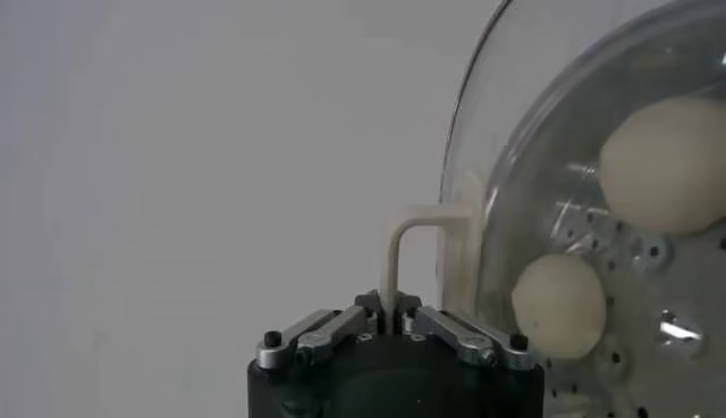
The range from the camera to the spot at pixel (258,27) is 17.9 in.
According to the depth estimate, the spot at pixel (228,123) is 18.6 in from the camera.
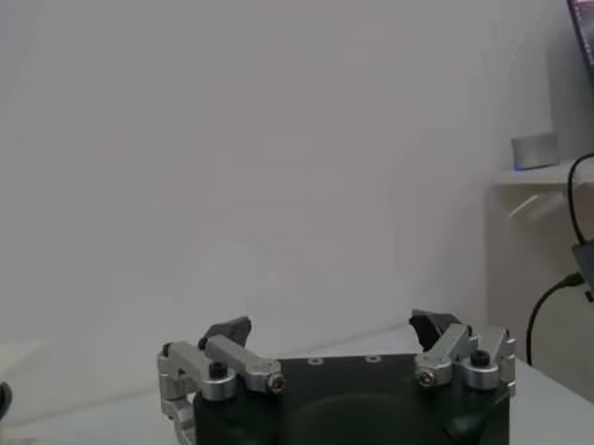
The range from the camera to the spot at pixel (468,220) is 25.8 in.
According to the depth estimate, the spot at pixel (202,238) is 23.2 in from the camera.
